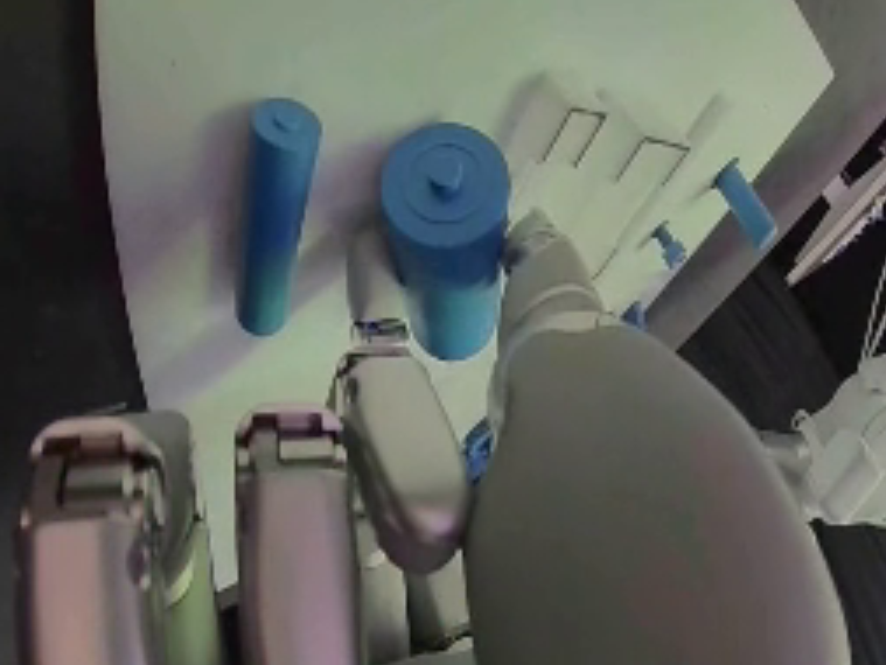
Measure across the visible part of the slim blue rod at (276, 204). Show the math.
Physical span ~ 4.9 cm
Opposite edges: (262, 338), (289, 98)
Apparent span = sqrt((289 - 262)**2 + (338 - 98)**2) = 242 px
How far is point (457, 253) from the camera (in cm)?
10.6
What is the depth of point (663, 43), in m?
0.137
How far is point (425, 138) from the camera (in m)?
0.108
